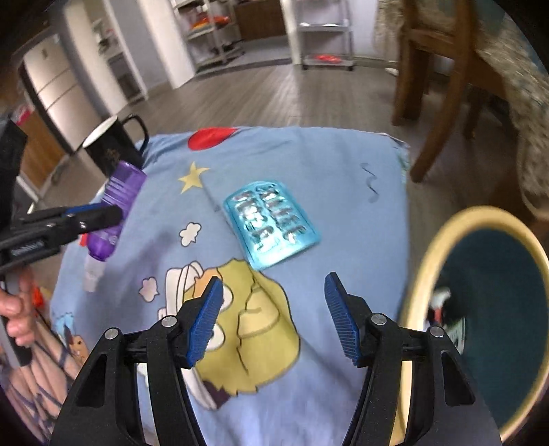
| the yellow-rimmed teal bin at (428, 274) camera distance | 4.8 inches |
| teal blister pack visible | Yes |
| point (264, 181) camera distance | 9.3 inches |
